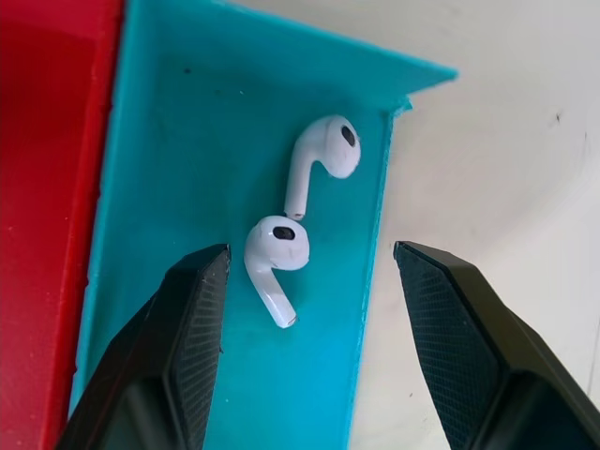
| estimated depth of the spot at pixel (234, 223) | 11.6 cm |
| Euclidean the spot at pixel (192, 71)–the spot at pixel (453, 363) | 10.1 cm |
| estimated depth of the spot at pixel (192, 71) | 10.9 cm |
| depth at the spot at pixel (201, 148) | 11.2 cm |
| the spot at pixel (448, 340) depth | 7.3 cm |
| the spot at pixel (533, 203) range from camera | 16.8 cm |
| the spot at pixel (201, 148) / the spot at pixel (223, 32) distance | 3.6 cm |
